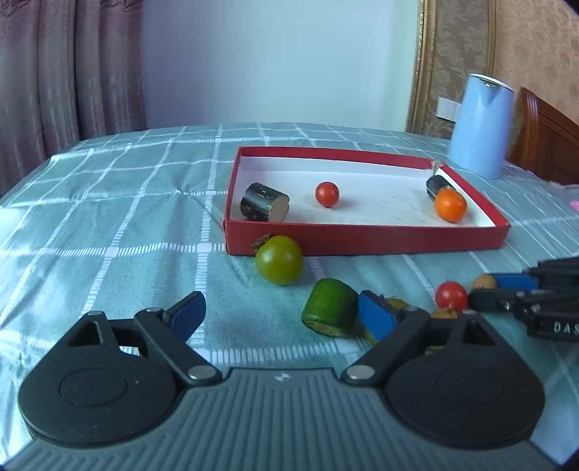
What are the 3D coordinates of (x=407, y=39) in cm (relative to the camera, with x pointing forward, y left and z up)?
(84.0, -53.3, 80.8)

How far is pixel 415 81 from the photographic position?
853 mm

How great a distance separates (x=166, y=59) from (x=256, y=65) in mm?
427

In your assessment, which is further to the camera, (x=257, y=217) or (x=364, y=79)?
(x=364, y=79)

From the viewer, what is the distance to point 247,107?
1.098 m

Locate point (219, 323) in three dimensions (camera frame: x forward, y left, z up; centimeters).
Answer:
(16.1, 4.0, -6.0)

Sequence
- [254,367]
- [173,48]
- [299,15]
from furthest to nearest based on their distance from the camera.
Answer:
1. [173,48]
2. [299,15]
3. [254,367]

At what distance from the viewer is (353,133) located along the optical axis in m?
0.605

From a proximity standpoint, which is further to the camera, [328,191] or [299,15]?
[299,15]

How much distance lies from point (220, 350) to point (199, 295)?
4.0 centimetres

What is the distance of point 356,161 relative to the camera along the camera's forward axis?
1.213 feet

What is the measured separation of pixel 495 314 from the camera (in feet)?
0.538

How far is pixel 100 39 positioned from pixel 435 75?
1.374m

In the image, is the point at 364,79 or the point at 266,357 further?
the point at 364,79

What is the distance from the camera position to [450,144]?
1.764ft

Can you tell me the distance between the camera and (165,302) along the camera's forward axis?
16.9 centimetres

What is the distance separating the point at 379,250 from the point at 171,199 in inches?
8.86

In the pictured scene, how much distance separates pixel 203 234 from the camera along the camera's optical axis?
239 mm

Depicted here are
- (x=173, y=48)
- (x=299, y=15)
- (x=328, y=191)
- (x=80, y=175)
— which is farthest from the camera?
(x=173, y=48)

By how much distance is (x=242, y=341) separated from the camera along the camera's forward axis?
0.497 feet

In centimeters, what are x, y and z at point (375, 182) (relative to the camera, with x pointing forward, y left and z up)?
(35.7, -13.0, 6.6)

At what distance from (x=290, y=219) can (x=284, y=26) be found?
40.69 inches

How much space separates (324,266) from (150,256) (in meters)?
0.143
